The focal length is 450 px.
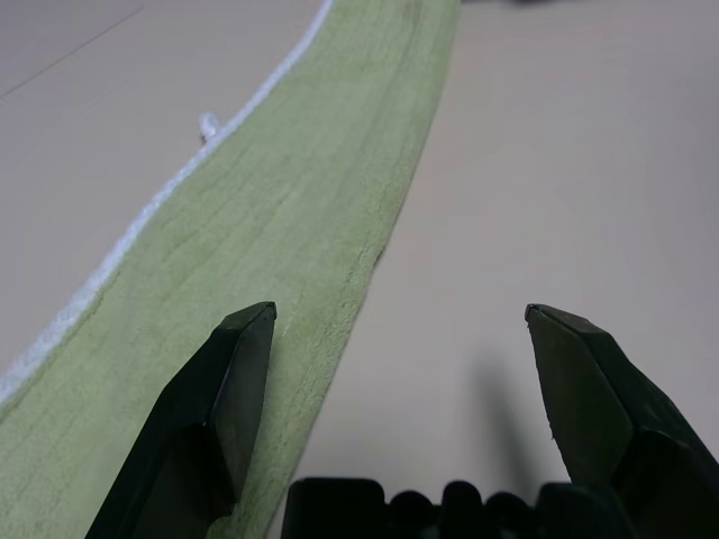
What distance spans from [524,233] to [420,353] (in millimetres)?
78

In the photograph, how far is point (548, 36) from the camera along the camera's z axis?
317mm

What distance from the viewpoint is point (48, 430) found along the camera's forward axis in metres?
0.163

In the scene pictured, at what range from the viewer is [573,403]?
0.096m

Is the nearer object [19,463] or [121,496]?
[121,496]

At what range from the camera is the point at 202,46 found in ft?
1.266

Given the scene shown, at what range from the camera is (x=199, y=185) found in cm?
24.6

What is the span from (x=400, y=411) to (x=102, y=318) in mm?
137

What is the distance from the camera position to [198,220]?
8.84 inches

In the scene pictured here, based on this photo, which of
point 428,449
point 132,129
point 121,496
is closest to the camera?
point 121,496

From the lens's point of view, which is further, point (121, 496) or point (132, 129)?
point (132, 129)

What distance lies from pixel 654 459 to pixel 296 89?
29.9 centimetres

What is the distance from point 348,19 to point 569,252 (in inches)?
11.51

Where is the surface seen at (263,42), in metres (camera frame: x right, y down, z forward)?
(-0.081, -0.195, 0.373)

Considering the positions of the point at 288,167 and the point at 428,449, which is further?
the point at 288,167

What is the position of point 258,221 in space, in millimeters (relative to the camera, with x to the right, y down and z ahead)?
(-49, -25, 216)

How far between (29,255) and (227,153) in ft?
0.393

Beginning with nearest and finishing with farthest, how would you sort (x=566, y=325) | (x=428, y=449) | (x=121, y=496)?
(x=121, y=496)
(x=566, y=325)
(x=428, y=449)

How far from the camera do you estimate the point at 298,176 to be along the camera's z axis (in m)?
0.236

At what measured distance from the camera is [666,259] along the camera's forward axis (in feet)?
0.600

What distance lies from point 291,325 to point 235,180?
0.106 m

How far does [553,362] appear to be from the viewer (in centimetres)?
10.9

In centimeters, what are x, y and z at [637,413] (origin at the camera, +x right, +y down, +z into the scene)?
(4.7, 2.4, 7.5)
